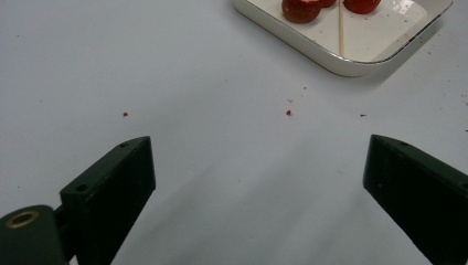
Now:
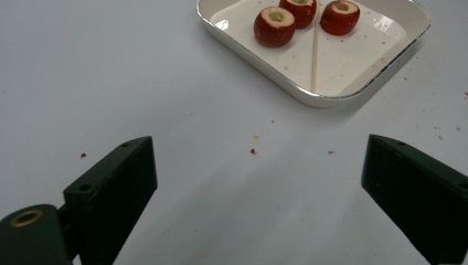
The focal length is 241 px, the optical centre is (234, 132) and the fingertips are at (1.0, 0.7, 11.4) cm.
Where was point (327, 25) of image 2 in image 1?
[351, 4]
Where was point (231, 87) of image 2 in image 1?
[262, 57]
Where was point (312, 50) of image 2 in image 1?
[338, 26]
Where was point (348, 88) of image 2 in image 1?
[375, 59]
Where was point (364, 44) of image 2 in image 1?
[387, 22]
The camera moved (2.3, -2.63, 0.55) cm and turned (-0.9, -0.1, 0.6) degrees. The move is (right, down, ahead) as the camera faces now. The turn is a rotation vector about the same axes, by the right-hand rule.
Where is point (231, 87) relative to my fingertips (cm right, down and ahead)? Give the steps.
In image 1: (262, 57)
Lens distortion: small
With the camera's turn undone = (262, 57) rotated by (0.9, 0.1, -0.6) degrees = (262, 53)
Disparity in y = 53 - 87 = -34 px
Pixels from centre = 53 - 132 = -79 px
Depth = (focal length * move down - pixels from centre * move ahead) / disparity = (241 * (-2.63) - (-79) * 0.55) / (-34) = (-633.83 - (-43.45)) / (-34) = -590.38 / (-34) = 17.4 cm
Right of the camera = (x - centre x) * depth / focal length = (231 - 234) * 17.4 / 241 = -0.2 cm
Down from the camera = (y - centre y) * depth / focal length = (87 - 132) * 17.4 / 241 = -3.2 cm
From the fingertips = (right, down, depth) - fingertips = (-0.2, -3.2, 17.4) - (1.0, 0.7, 11.4) = (-1.2, -3.9, 6.0) cm
Is that point where the fingertips would close? no
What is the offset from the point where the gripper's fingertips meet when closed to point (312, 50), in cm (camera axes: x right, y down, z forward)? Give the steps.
In image 1: (338, 26)
Lens distortion: small
With the camera's turn undone = (338, 26) rotated by (0.9, 0.1, -0.6) degrees = (338, 20)
Disparity in y = 20 - 50 = -30 px
Pixels from centre = 20 - 132 = -112 px
Depth = (focal length * move down - pixels from centre * move ahead) / disparity = (241 * (-2.63) - (-112) * 0.55) / (-30) = (-633.83 - (-61.6)) / (-30) = -572.23 / (-30) = 19.1 cm
Right of the camera = (x - centre x) * depth / focal length = (312 - 234) * 19.1 / 241 = 6.2 cm
Down from the camera = (y - centre y) * depth / focal length = (50 - 132) * 19.1 / 241 = -6.5 cm
From the fingertips = (right, down, depth) - fingertips = (6.2, -6.5, 19.1) - (1.0, 0.7, 11.4) = (5.2, -7.2, 7.7) cm
Is that point where the fingertips would close? no
